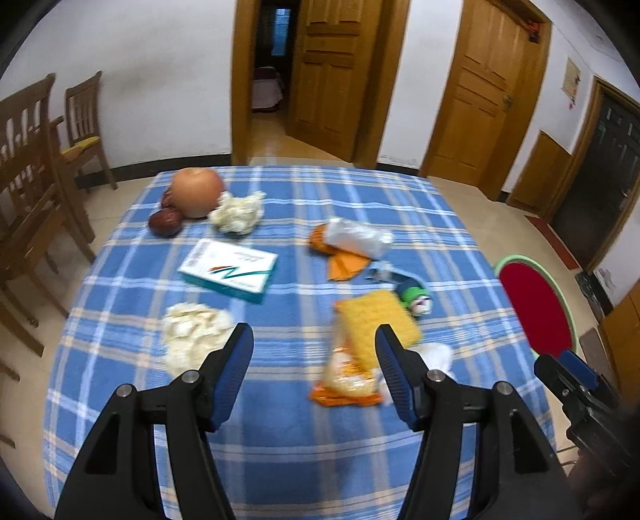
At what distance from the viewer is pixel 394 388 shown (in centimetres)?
8.4

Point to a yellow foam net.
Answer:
[378, 320]

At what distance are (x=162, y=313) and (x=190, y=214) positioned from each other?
13.8 centimetres

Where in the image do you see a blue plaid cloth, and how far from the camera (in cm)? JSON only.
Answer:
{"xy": [280, 420], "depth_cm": 15.3}

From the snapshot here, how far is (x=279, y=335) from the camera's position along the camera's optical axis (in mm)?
204

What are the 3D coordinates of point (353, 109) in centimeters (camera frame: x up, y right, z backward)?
(112.9, 26.5, -151.1)

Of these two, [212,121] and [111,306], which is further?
[212,121]

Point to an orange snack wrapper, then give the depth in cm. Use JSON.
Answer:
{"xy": [345, 390], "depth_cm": 15.8}

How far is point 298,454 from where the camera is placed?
0.136 meters

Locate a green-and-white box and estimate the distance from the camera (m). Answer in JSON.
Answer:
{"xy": [227, 269], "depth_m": 0.221}

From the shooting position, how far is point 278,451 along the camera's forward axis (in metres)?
0.136

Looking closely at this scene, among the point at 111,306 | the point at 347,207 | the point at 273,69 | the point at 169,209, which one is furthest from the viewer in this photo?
the point at 273,69

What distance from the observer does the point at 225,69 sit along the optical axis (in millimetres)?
1010

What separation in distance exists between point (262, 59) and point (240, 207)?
13.339ft

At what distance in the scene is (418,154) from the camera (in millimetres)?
1541

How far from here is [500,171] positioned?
5.501 ft

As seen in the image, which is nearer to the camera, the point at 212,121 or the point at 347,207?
the point at 347,207

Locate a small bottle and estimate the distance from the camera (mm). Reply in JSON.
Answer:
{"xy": [413, 296], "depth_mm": 221}

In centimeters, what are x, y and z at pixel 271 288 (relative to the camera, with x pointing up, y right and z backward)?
(-2.3, -4.5, -23.6)

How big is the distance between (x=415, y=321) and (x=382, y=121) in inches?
59.81

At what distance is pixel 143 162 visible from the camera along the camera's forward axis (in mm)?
1328

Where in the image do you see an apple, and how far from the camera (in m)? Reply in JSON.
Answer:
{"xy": [196, 191], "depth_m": 0.262}

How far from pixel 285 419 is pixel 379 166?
1.721m
